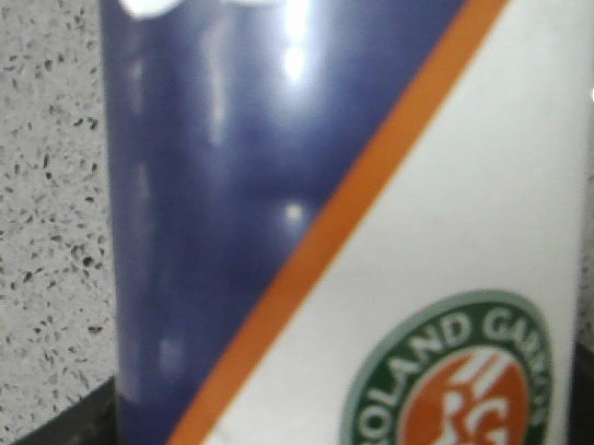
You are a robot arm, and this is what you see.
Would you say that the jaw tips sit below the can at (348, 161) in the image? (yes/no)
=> yes
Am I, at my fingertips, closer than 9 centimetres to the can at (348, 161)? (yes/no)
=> yes
